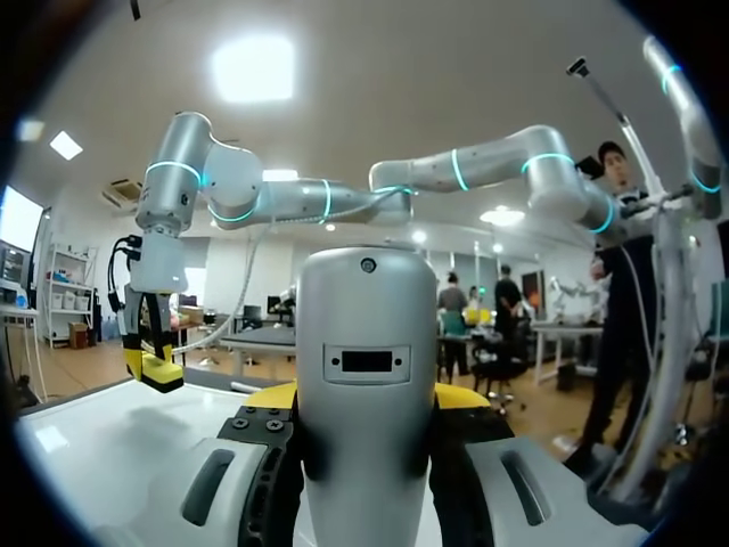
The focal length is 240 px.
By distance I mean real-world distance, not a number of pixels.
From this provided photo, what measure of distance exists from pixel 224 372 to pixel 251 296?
190.0 centimetres

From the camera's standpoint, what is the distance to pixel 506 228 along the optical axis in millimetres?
4276

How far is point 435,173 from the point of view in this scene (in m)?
0.488

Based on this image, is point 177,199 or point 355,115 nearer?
point 177,199

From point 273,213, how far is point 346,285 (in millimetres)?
433

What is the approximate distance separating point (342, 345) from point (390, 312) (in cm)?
1.7

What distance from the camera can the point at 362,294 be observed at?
2.81 inches

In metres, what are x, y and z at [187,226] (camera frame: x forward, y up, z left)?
(0.276, 0.083, 0.271)

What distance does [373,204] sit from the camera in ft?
1.736

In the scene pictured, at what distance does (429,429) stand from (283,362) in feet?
12.427

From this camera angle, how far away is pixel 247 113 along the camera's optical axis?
1.608 m

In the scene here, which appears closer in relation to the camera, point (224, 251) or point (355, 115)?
point (355, 115)

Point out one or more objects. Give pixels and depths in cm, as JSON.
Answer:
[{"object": "probe", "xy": [368, 389], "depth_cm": 6.8}]

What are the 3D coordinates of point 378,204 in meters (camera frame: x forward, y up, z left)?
(0.537, 0.178, -0.019)

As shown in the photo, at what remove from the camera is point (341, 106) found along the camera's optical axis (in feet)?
5.590

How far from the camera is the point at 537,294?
3.766 metres

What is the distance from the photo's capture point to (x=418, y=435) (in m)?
0.071

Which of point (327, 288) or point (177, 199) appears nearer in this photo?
point (327, 288)
